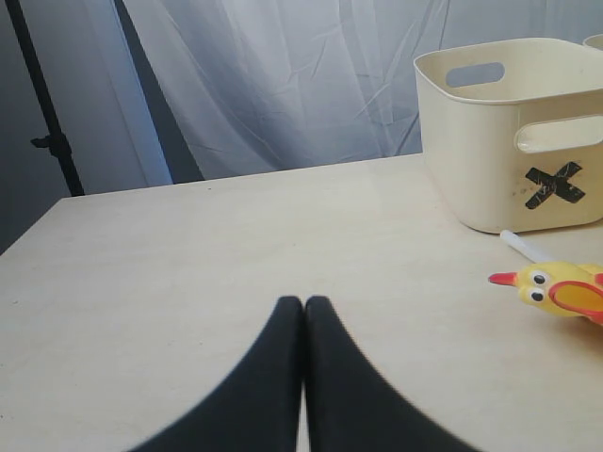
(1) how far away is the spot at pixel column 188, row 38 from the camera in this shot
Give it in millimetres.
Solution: about 821mm
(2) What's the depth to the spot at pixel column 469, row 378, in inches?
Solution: about 12.9in
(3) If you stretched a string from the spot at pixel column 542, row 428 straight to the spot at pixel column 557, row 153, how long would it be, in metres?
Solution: about 0.238m
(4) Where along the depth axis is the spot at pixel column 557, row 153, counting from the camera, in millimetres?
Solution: about 416mm
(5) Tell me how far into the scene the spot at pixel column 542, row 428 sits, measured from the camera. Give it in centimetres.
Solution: about 28.8cm
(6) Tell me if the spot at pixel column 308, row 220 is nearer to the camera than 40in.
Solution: yes
